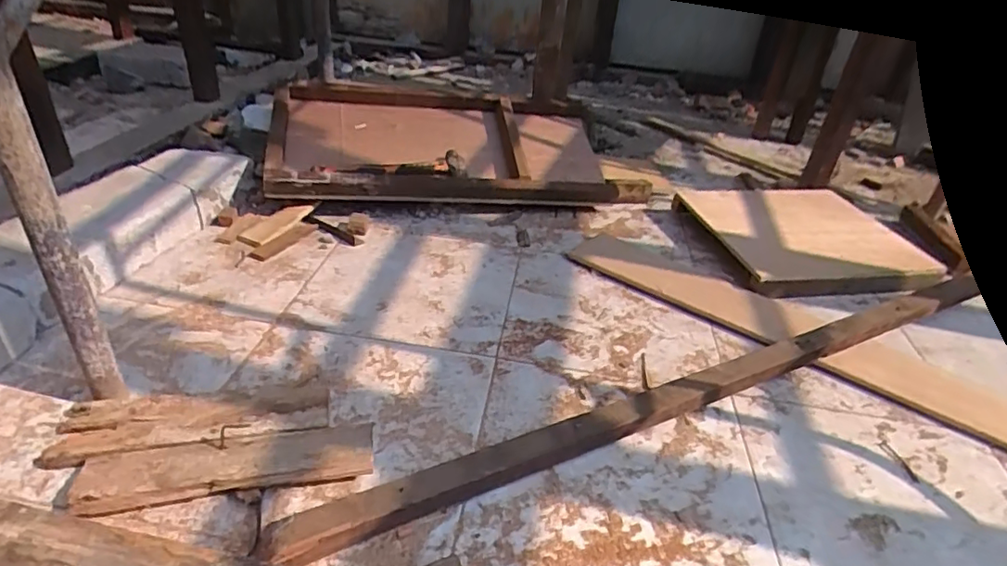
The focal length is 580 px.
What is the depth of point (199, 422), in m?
0.79
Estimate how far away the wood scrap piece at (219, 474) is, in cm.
73.8
